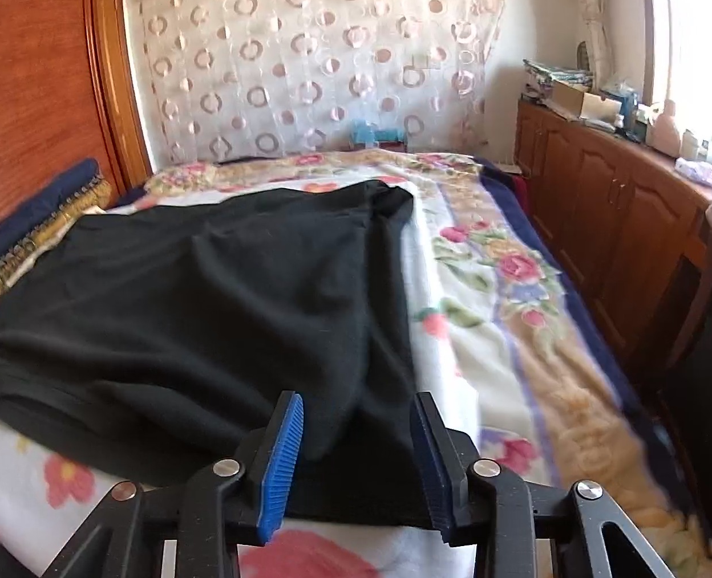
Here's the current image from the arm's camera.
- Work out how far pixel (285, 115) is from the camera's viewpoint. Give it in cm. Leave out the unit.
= 193.6
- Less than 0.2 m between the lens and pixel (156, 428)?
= Yes.
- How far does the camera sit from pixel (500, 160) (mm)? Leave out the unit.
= 1987
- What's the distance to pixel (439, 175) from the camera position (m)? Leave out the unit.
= 1.192
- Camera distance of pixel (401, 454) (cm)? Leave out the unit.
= 14.3
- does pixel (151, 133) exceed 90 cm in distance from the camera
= Yes.
